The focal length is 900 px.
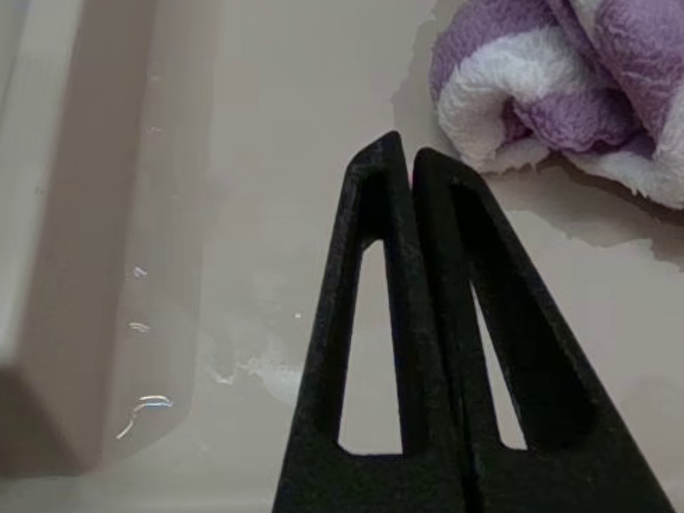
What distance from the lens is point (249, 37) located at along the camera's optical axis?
0.302 m

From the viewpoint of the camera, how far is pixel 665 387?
0.227 m

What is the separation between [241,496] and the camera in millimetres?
220

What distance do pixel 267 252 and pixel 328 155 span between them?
38mm

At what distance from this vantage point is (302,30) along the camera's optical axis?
0.303 m

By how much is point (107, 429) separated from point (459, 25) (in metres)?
0.145

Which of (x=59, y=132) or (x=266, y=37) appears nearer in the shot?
(x=59, y=132)

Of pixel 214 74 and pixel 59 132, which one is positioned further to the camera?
pixel 214 74

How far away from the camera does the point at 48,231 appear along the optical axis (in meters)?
0.207

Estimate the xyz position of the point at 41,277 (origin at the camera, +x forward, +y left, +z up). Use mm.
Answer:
(200, 66, -4)

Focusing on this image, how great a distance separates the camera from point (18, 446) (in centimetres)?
20.8

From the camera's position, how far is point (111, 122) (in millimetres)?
256

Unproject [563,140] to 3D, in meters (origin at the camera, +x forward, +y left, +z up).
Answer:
(0.241, -0.060, 0.032)

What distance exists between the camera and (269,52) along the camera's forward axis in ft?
0.979

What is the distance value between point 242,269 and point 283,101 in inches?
2.48

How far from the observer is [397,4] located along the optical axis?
0.306m

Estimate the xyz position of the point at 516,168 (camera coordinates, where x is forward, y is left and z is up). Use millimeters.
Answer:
(267, -52, 26)

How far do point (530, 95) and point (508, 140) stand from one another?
2.2 centimetres

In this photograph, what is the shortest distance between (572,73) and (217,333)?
11.8cm

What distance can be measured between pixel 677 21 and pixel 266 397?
140 millimetres
